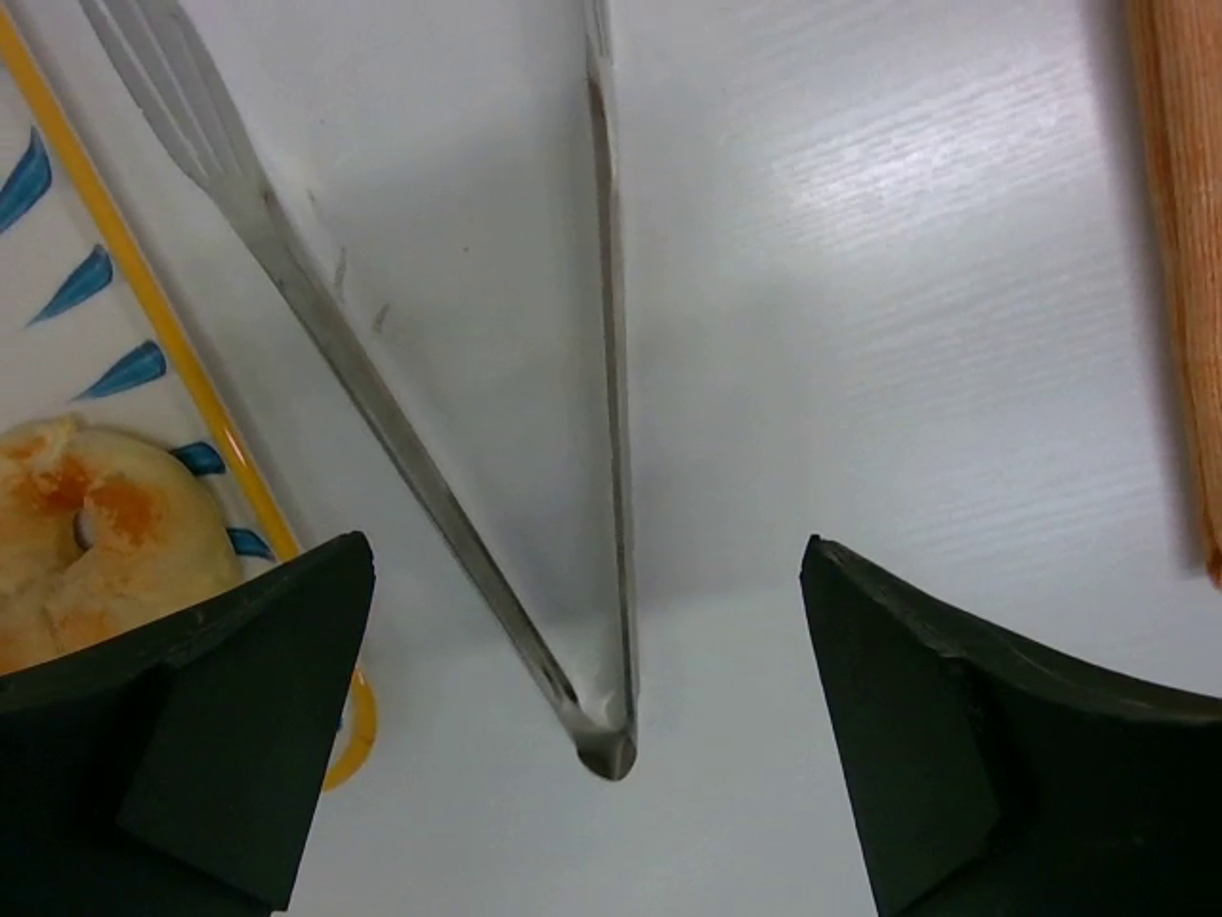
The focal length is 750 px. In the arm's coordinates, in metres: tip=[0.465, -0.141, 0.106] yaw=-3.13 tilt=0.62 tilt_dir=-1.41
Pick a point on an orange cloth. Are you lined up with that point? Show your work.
Orange cloth: at (1173, 289)
Spot straight below the gripper: (626, 447)
Offset right in the picture: about 0.150 m
Offset up in the picture: about 0.047 m
Picture right, in the arm's axes = (cos(yaw), sin(yaw)) = (cos(-3.13), sin(-3.13)) = (-1.000, -0.012)
Picture up, in the arm's axes = (-sin(yaw), cos(yaw)) = (0.012, -1.000)
Move = offset right * picture right + offset up * picture up = 0.150 * (-1.000, -0.012) + 0.047 * (0.012, -1.000) = (-0.149, -0.049) m
Goal = tip + move = (0.465, -0.141) + (-0.149, -0.049) = (0.316, -0.190) m
Length of the move = sqrt((-0.149)^2 + (-0.049)^2) = 0.157 m
Lined up (within 0.02 m)? 0.157 >= 0.02, so no
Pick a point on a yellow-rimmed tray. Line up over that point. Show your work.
Yellow-rimmed tray: at (146, 289)
Spot straight below the gripper: (626, 447)
Offset right in the picture: about -0.146 m
Offset up in the picture: about 0.051 m
Picture right, in the arm's axes = (cos(yaw), sin(yaw)) = (cos(-3.13), sin(-3.13)) = (-1.000, -0.012)
Picture up, in the arm's axes = (-sin(yaw), cos(yaw)) = (0.012, -1.000)
Move = offset right * picture right + offset up * picture up = -0.146 * (-1.000, -0.012) + 0.051 * (0.012, -1.000) = (0.147, -0.049) m
Goal = tip + move = (0.465, -0.141) + (0.147, -0.049) = (0.612, -0.190) m
Length of the move = sqrt(0.147^2 + (-0.049)^2) = 0.155 m
Lined up before the move (within 0.02 m)? 0.155 >= 0.02, so no
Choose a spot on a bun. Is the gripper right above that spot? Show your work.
Bun: at (77, 535)
Spot straight below the gripper: (626, 447)
Offset right in the picture: about -0.185 m
Offset up in the picture: about -0.031 m
Picture right, in the arm's axes = (cos(yaw), sin(yaw)) = (cos(-3.13), sin(-3.13)) = (-1.000, -0.012)
Picture up, in the arm's axes = (-sin(yaw), cos(yaw)) = (0.012, -1.000)
Move = offset right * picture right + offset up * picture up = -0.185 * (-1.000, -0.012) + (-0.031) * (0.012, -1.000) = (0.185, 0.033) m
Goal = tip + move = (0.465, -0.141) + (0.185, 0.033) = (0.650, -0.108) m
Length of the move = sqrt(0.185^2 + 0.033^2) = 0.188 m
Lined up (within 0.02 m)? 0.188 >= 0.02, so no
